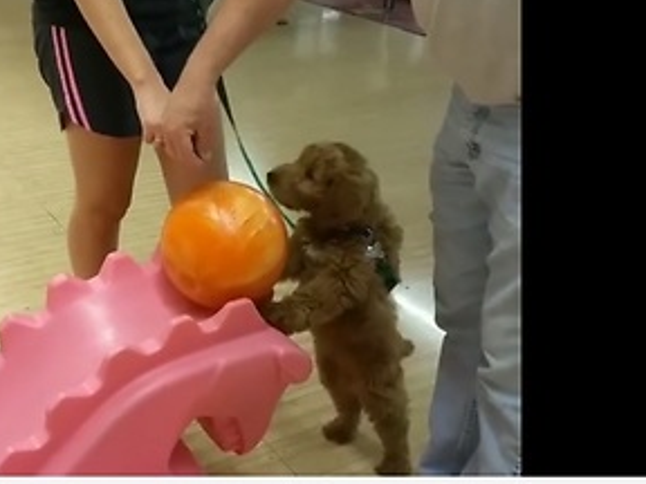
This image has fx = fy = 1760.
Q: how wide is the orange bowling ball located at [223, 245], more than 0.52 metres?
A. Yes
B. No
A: B.
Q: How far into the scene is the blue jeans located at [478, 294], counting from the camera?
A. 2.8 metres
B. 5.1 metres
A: A.
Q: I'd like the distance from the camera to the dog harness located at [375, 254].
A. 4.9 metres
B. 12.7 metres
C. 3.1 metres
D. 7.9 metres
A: C.
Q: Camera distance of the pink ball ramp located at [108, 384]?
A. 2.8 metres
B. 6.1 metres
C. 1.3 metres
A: A.
